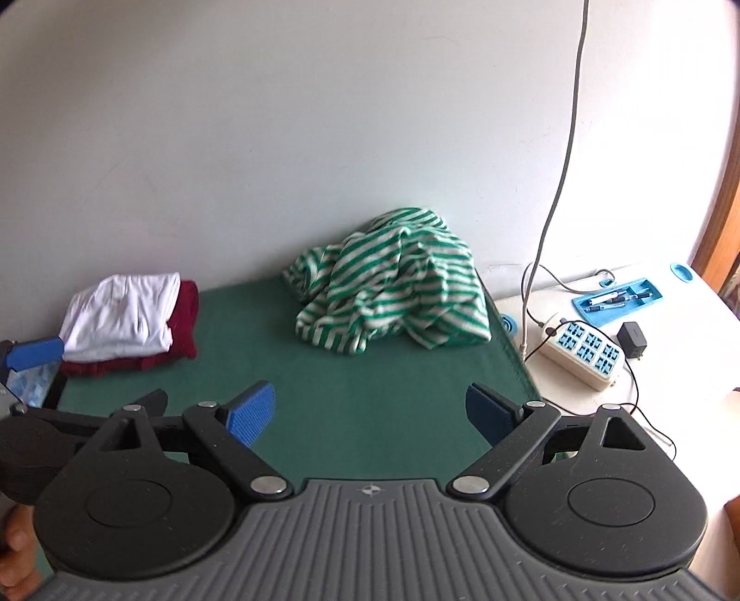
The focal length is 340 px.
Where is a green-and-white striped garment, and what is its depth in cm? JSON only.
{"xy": [404, 274], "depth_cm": 47.3}
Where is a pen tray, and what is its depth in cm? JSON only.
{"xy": [600, 318], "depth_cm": 58.7}
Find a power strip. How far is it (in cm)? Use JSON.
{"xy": [579, 347], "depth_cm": 49.9}
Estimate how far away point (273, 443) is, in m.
0.348
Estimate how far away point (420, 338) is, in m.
0.440
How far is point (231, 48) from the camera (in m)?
0.349
